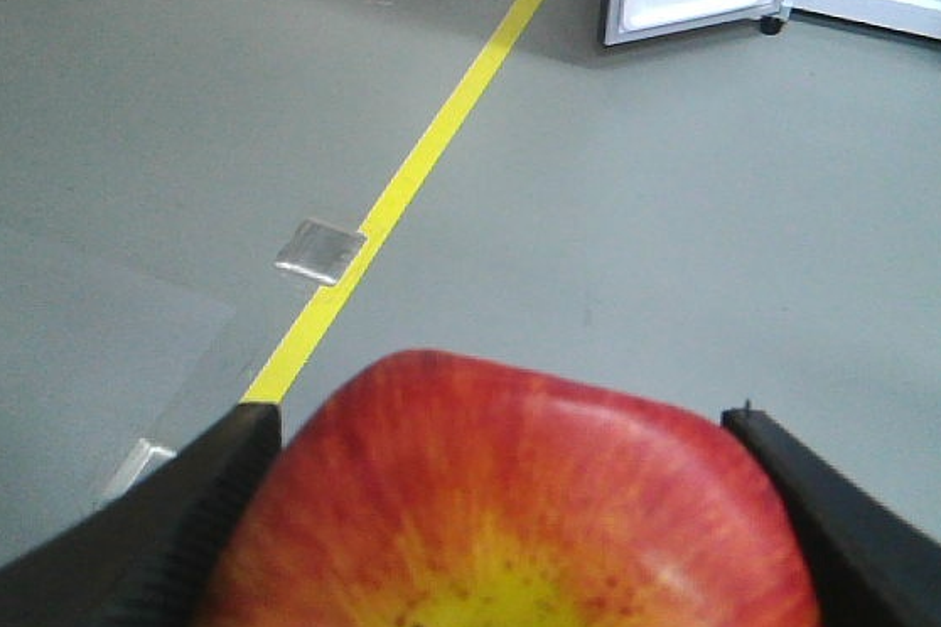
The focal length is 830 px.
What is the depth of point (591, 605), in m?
0.083
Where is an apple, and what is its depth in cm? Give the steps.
Location: (474, 525)
Opposite edges: (241, 519), (786, 519)
Size in the image = 786 - 241 = 545 px
Actual size ≈ 6.1 cm
Depth = focal length * actual size / size in the image = 830 * 6.1 / 545 = 9.3 cm
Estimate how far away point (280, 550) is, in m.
0.087
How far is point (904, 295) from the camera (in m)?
1.352
